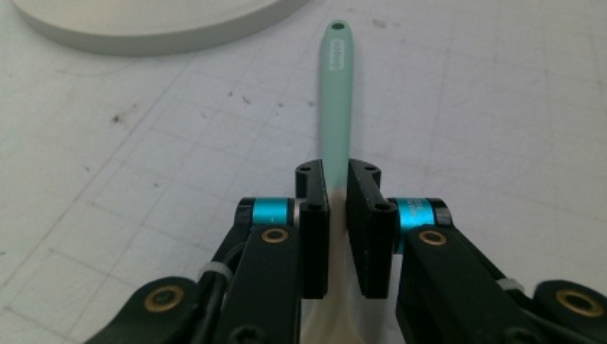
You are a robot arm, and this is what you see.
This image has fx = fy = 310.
how far away is the mint-green spatula from the camera in this shot
In cm, please. Not visible? Then just say "n/a". Answer: around 13.9 centimeters
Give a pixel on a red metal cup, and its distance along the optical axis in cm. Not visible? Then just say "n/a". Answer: n/a
